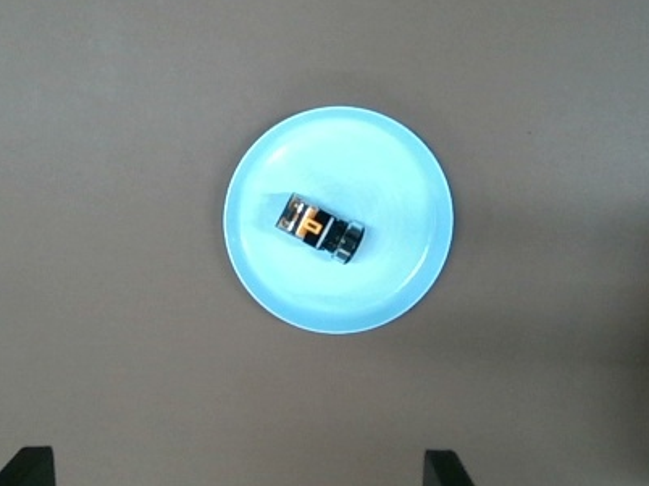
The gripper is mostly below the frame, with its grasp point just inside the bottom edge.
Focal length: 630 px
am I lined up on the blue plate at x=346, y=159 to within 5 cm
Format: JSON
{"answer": false}
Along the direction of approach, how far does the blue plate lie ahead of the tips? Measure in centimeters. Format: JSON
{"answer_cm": 36.1}
